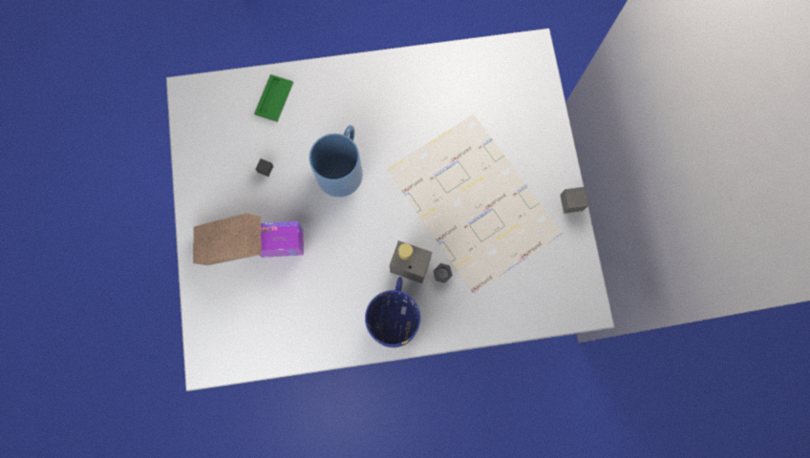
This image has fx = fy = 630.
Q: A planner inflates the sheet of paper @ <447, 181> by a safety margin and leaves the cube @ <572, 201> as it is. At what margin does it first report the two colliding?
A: 2.5 cm.
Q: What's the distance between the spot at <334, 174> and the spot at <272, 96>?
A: 20.6 cm.
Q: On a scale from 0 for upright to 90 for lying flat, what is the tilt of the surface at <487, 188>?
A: 90 degrees.
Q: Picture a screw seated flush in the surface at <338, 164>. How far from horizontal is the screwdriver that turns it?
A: 90 degrees.
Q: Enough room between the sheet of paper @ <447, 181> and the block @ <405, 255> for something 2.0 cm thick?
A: Yes.
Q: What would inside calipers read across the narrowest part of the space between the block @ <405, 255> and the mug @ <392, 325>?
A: 1.0 cm.
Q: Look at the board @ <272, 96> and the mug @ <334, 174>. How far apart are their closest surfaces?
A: 12.2 cm.
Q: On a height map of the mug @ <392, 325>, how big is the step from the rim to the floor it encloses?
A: 9.9 cm.
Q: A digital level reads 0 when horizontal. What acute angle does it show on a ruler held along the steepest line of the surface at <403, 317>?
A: 0 degrees.
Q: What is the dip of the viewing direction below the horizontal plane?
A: 77 degrees.
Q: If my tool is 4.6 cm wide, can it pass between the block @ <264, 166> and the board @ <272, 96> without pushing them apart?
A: Yes.
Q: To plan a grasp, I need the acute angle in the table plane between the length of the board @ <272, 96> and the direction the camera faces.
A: 17 degrees.
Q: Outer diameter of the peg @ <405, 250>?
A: 2.4 cm.
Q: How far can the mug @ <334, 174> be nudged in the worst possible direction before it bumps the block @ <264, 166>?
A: 8.5 cm.
